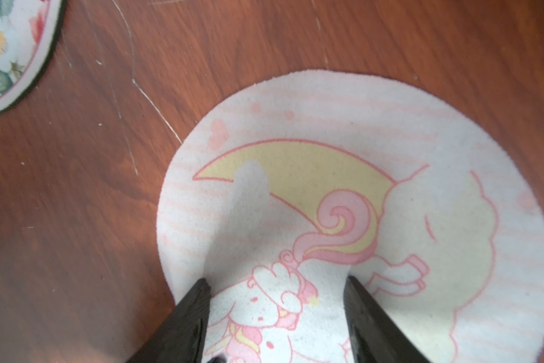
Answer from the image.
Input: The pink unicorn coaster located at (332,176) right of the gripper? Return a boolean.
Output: True
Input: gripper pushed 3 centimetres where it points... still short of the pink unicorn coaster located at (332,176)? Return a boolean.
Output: False
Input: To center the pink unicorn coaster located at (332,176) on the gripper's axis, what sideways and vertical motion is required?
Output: Right by 2.2 centimetres / up by 4.6 centimetres
